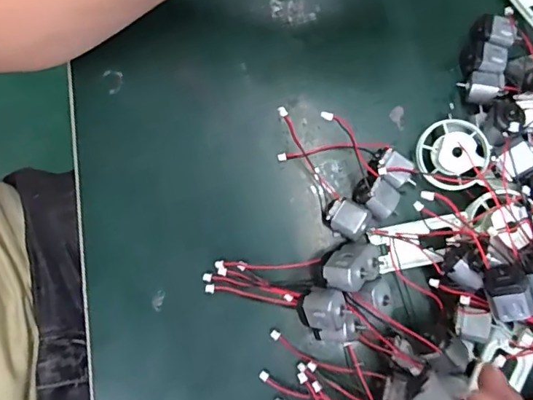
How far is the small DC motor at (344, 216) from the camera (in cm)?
27.6
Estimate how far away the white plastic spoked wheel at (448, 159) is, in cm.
27.3
